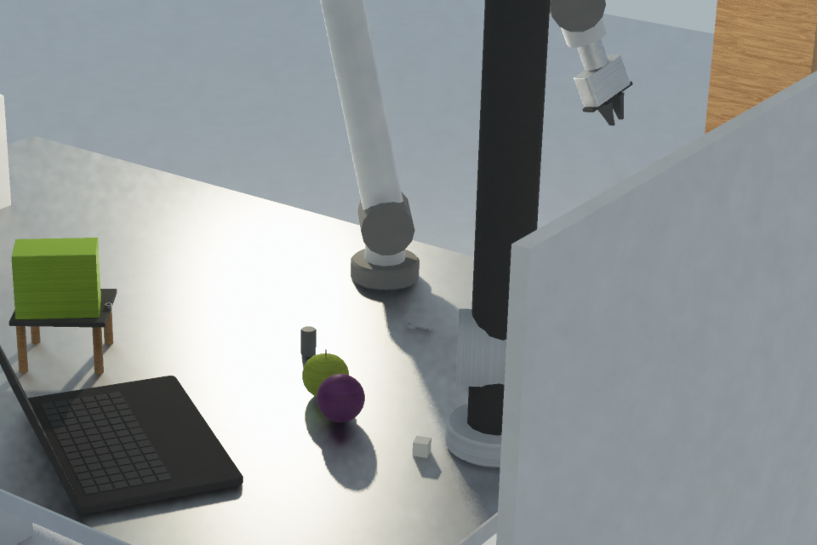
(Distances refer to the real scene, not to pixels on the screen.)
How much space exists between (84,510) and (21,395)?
0.603ft

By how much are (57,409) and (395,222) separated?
0.665m

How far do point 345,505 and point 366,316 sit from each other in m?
0.581

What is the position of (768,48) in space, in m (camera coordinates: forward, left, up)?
(4.464, -0.920, 0.570)

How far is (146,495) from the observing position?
2.195 m

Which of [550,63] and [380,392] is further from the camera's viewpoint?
[550,63]

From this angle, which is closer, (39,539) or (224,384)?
(224,384)

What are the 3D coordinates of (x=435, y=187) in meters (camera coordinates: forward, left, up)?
(5.315, -0.081, 0.257)

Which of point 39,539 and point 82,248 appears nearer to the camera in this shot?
point 82,248

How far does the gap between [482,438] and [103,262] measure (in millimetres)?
892

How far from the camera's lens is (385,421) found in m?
2.417

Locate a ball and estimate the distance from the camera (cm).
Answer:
[340,398], 237.4 cm

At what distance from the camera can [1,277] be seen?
285.0 centimetres

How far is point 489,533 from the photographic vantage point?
2192 millimetres

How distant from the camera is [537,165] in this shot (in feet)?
7.175

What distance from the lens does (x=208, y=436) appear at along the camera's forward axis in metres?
2.340

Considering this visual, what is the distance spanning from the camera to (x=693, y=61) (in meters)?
6.681

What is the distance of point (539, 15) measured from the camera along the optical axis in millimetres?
2101

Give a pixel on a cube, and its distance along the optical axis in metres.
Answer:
[421,446], 2.320 metres
